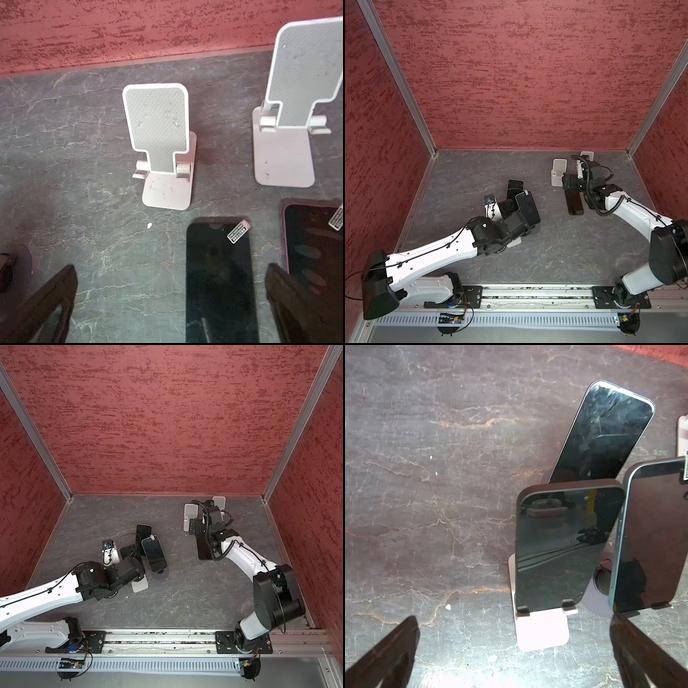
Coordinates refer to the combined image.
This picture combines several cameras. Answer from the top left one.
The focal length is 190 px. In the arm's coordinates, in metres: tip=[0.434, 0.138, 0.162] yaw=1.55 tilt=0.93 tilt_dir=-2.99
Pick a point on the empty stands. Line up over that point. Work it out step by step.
Empty stands: at (158, 130)
Spot straight below the gripper: (194, 269)
Offset right in the image ≈ -0.022 m
Offset up in the image ≈ 0.125 m
Image right, in the arm's axes = (cos(yaw), sin(yaw)) = (cos(1.55), sin(1.55)) = (0.021, 1.000)
Image up, in the arm's axes = (-sin(yaw), cos(yaw)) = (-1.000, 0.021)
Move = offset right · image right + offset up · image up = -0.022 · (0.021, 1.000) + 0.125 · (-1.000, 0.021) = (-0.125, -0.019) m
New position = tip + move = (0.434, 0.138) + (-0.125, -0.019) = (0.309, 0.119) m
Length of the move = √((-0.125)² + (-0.019)²) = 0.126 m
Lined up already (within 0.02 m)? 0.126 ≥ 0.02, so no
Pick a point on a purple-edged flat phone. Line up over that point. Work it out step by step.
Purple-edged flat phone: at (321, 267)
Spot straight below the gripper: (194, 269)
Offset right in the image ≈ 0.129 m
Offset up in the image ≈ 0.001 m
Image right, in the arm's axes = (cos(yaw), sin(yaw)) = (cos(1.55), sin(1.55)) = (0.021, 1.000)
Image up, in the arm's axes = (-sin(yaw), cos(yaw)) = (-1.000, 0.021)
Move = offset right · image right + offset up · image up = 0.129 · (0.021, 1.000) + 0.001 · (-1.000, 0.021) = (0.002, 0.129) m
New position = tip + move = (0.434, 0.138) + (0.002, 0.129) = (0.436, 0.267) m
Length of the move = √(0.002² + 0.129²) = 0.129 m
Lined up already (within 0.02 m)? 0.129 ≥ 0.02, so no
